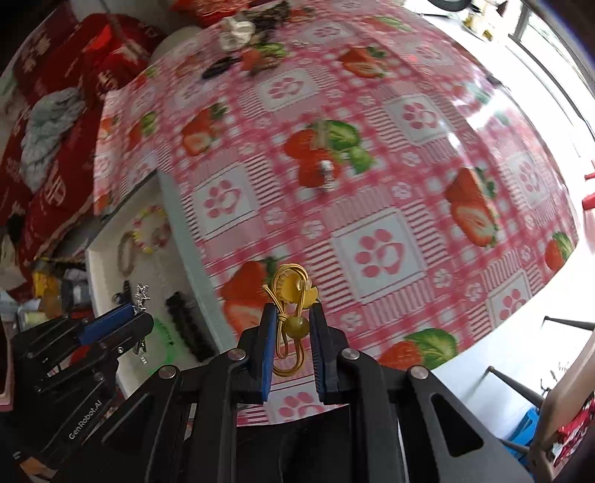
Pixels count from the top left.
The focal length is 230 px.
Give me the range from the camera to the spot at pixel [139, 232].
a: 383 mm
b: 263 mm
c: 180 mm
b
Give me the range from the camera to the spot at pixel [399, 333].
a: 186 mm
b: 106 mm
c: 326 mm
a
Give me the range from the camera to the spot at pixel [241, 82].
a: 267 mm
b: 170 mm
a
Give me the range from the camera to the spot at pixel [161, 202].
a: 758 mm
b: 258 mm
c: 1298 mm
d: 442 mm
b
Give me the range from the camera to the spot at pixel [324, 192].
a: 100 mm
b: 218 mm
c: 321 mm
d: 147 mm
b
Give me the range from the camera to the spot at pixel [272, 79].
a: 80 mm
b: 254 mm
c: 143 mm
b
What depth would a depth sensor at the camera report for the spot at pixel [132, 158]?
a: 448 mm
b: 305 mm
b
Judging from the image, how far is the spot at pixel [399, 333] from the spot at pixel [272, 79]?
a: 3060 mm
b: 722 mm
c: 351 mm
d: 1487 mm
c
